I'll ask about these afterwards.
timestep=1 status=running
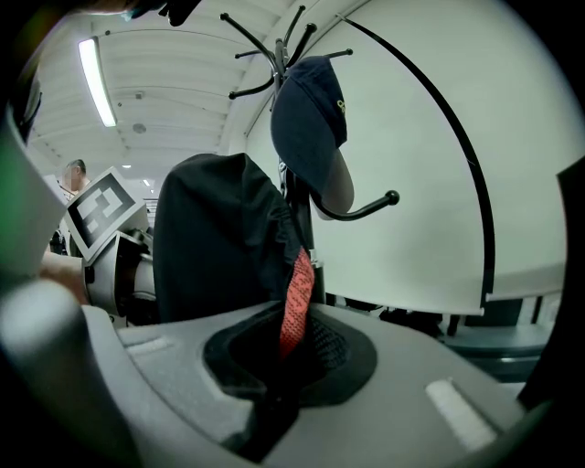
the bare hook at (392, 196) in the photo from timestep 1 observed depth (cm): 15.8
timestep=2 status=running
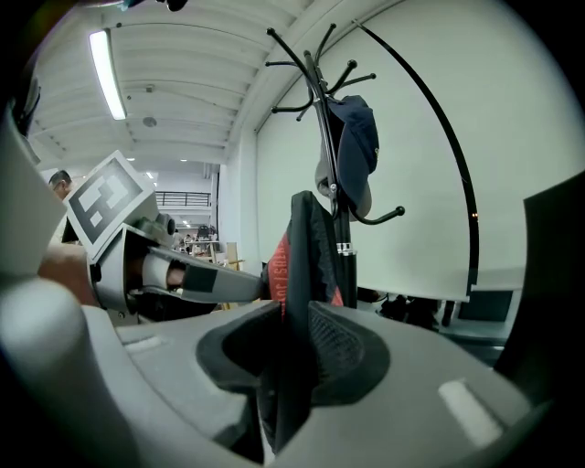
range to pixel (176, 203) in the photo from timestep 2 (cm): 451.5
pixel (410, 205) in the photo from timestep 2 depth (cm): 42.3
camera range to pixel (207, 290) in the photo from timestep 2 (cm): 9.4
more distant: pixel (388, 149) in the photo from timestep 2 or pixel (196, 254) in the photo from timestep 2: pixel (196, 254) in the photo from timestep 2
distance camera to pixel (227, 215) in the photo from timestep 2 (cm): 237.6
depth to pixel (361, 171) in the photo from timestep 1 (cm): 46.6
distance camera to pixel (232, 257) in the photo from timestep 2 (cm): 195.7
